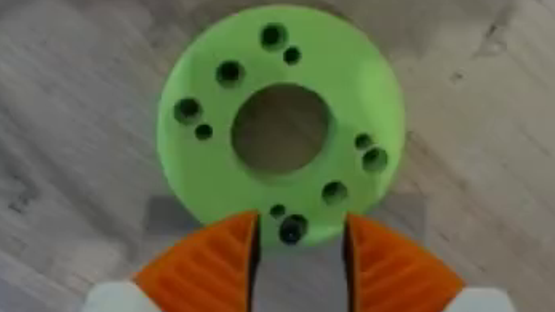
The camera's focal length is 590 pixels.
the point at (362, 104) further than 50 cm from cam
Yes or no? no
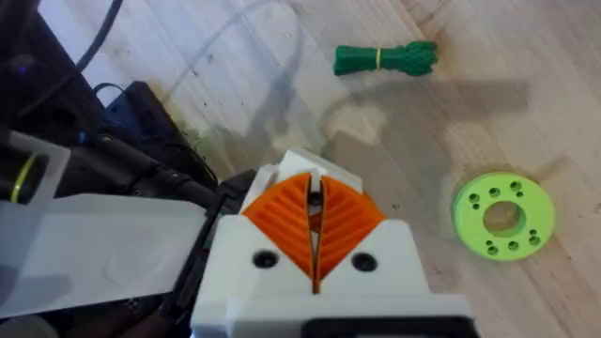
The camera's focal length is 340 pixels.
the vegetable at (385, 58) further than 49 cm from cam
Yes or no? no
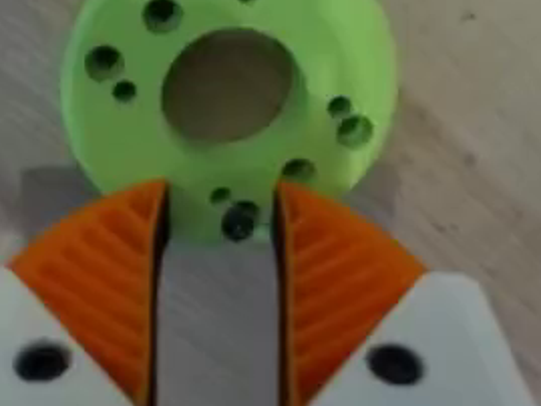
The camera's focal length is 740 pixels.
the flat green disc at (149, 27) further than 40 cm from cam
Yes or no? no
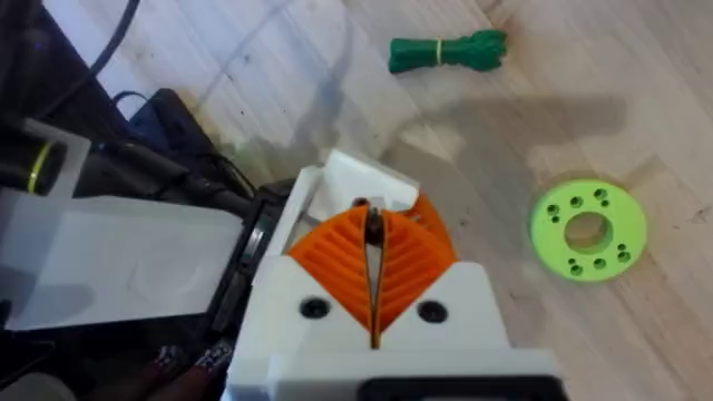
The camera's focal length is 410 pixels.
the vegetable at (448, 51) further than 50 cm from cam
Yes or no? no
